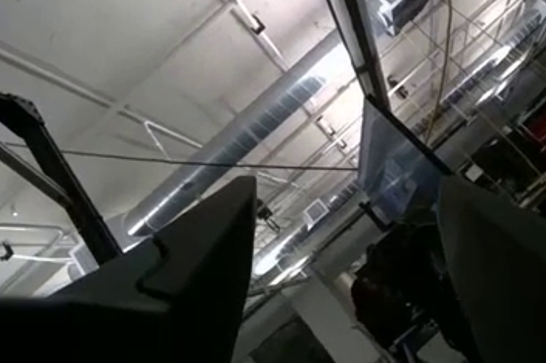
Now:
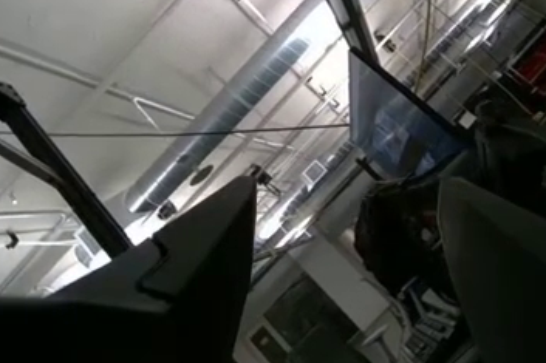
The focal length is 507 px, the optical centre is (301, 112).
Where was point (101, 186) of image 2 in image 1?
[104, 205]
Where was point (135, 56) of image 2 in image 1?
[150, 80]
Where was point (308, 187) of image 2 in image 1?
[308, 226]
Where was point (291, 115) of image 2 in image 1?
[298, 152]
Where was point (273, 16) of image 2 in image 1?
[289, 53]
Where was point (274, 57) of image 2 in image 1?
[287, 93]
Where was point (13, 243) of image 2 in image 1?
[7, 255]
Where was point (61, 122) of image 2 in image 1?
[71, 139]
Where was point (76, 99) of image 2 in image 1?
[88, 117]
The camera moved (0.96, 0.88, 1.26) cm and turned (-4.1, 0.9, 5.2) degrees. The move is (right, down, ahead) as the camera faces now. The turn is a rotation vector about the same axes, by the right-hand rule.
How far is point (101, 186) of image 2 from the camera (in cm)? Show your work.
In image 1: (104, 205)
Lens distortion: small
With the camera's turn undone = (104, 205) rotated by (4.1, -0.9, -5.2) degrees = (105, 186)
Parallax in x = 105 - 101 = 4 px, too small to triangulate
Estimated depth ~ 395.7 cm
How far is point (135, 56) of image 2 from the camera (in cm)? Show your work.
In image 1: (150, 80)
Lens distortion: small
With the camera's turn undone = (150, 80) rotated by (4.1, -0.9, -5.2) degrees = (136, 58)
Parallax in y = 58 - 56 = 2 px, too small to triangulate
Estimated depth ~ 333.0 cm
